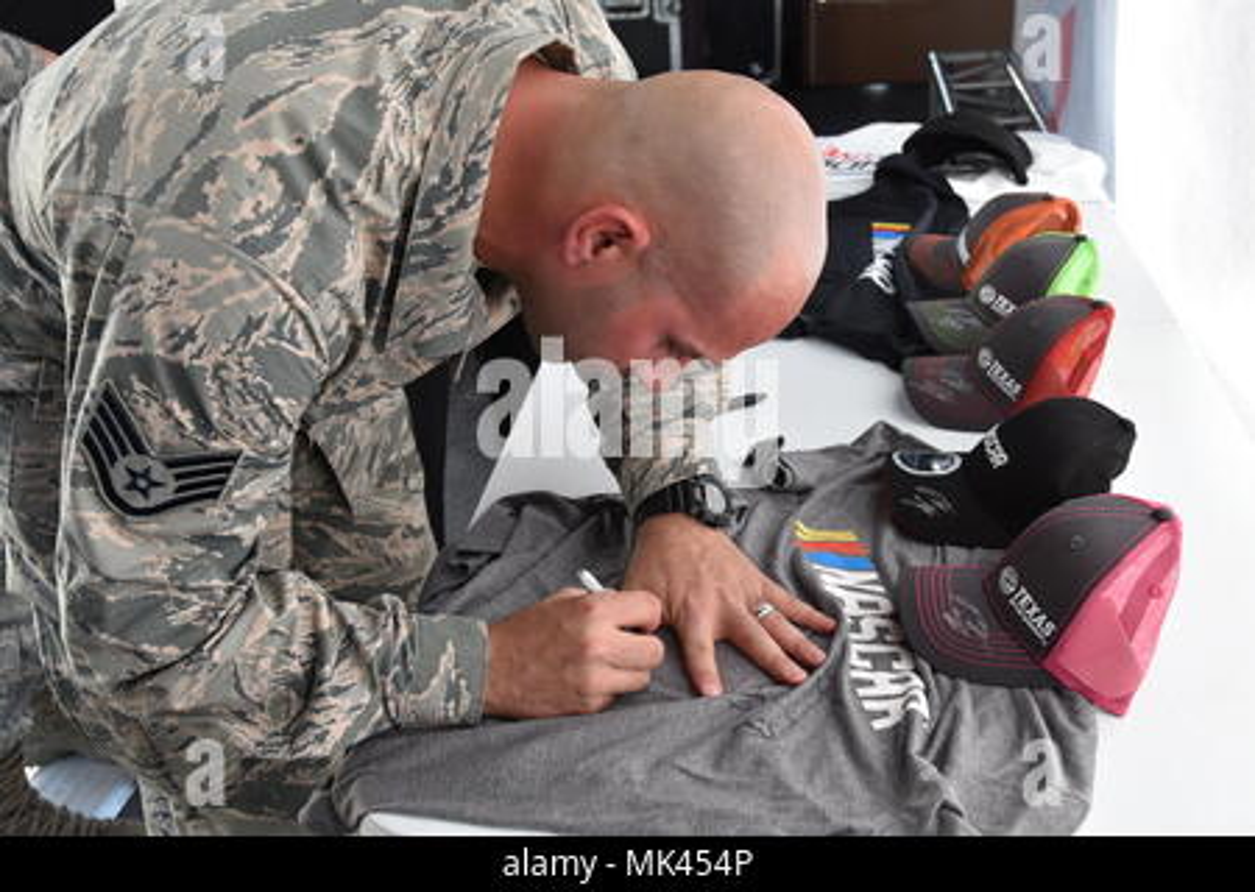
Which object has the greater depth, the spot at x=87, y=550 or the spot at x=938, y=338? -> The spot at x=938, y=338.
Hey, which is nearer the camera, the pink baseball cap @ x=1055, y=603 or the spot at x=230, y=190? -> The spot at x=230, y=190.
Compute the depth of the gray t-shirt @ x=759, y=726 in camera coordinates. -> 1.47 m.
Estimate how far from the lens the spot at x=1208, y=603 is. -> 1.63 m.
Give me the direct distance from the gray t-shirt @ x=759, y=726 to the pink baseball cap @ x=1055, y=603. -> 0.24 m.
